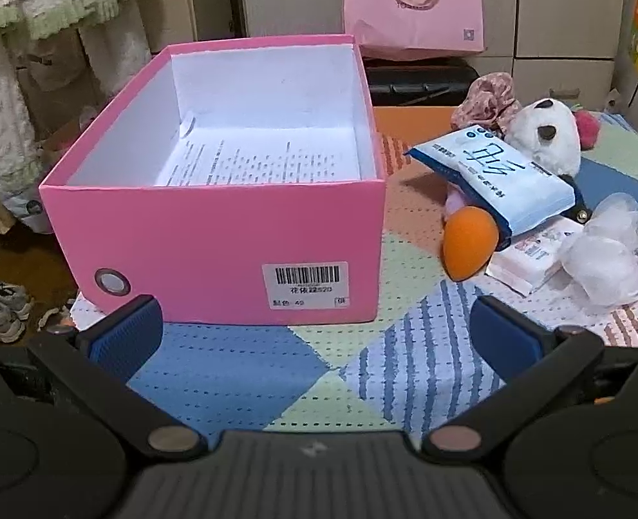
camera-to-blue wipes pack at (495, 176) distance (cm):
34.0
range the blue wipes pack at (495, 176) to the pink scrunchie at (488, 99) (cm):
16.0
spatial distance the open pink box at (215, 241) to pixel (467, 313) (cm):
17.1
